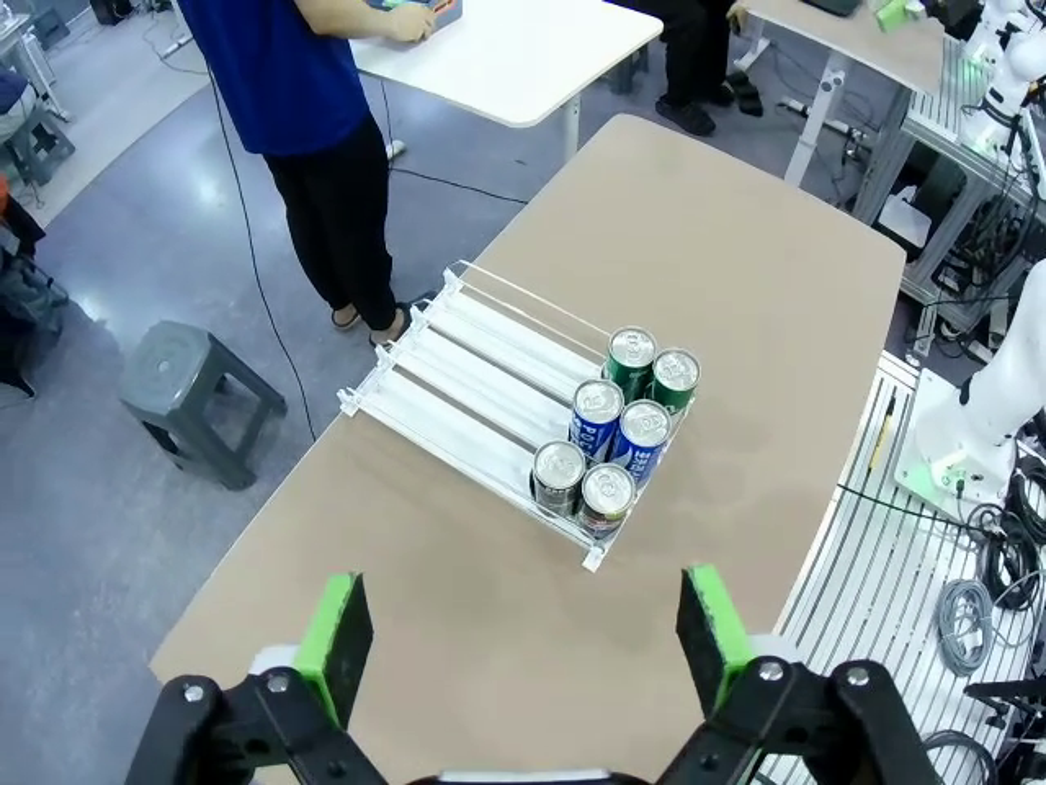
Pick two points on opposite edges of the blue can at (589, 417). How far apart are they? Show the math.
Real span ≈ 4.5 cm
Endpoints: (575, 413), (617, 426)
Apparent span = sqrt((617 - 575)^2 + (426 - 413)^2) = 44 px
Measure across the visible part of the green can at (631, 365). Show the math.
Real span ≈ 4.8 cm
Endpoints: (606, 359), (651, 370)
Apparent span = sqrt((651 - 606)^2 + (370 - 359)^2) = 46 px
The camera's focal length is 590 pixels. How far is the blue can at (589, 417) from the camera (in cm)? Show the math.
Distance from the camera = focal length * real span / apparent span = 590 * 4.5 / 44 = 60.3 cm
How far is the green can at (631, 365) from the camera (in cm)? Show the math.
Distance from the camera = focal length * real span / apparent span = 590 * 4.8 / 46 = 61.6 cm
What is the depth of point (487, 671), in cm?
59.8
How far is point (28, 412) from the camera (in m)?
1.725
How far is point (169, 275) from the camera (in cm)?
202.5
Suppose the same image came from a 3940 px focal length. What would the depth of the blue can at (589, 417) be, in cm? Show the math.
Distance from the camera = focal length * real span / apparent span = 3940 * 4.5 / 44 = 403.0 cm
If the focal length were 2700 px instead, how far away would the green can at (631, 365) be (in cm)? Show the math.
Distance from the camera = focal length * real span / apparent span = 2700 * 4.8 / 46 = 281.7 cm
